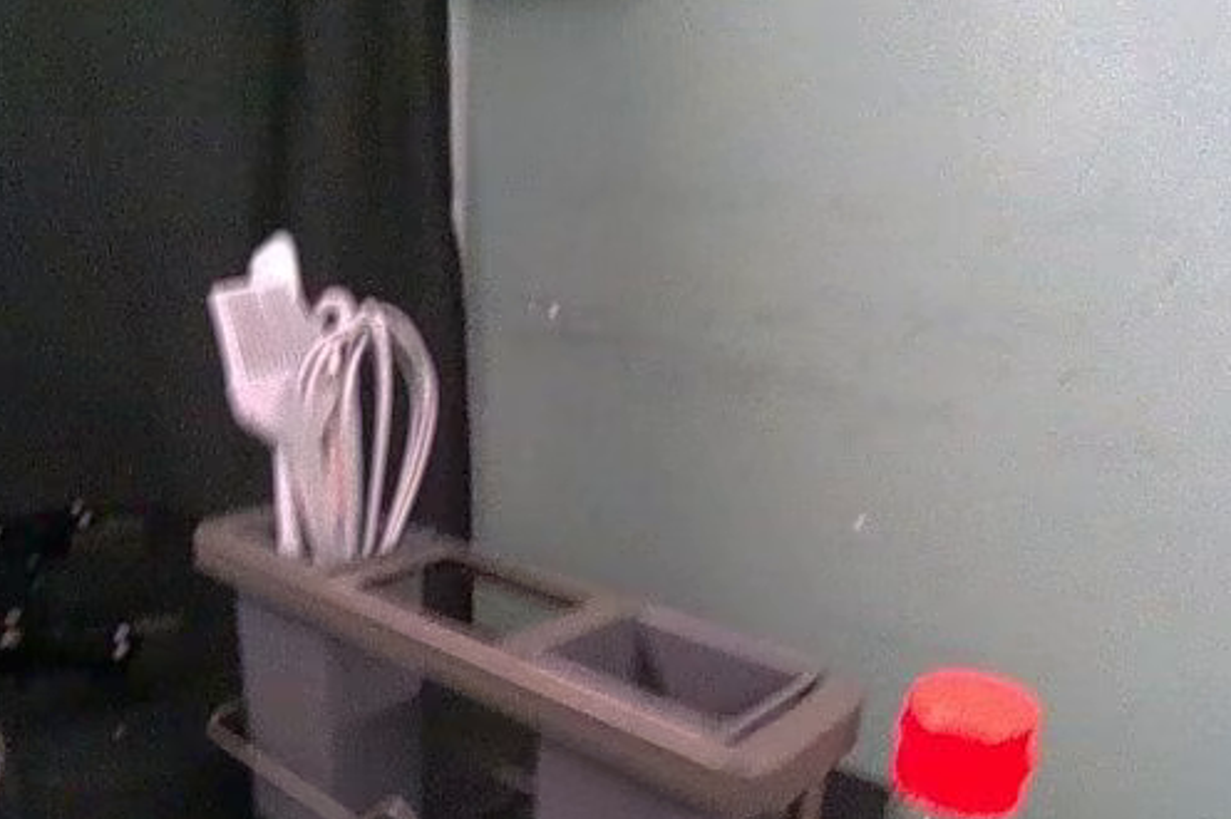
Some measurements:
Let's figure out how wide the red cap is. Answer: 0.031 m
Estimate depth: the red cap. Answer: 0.224 m
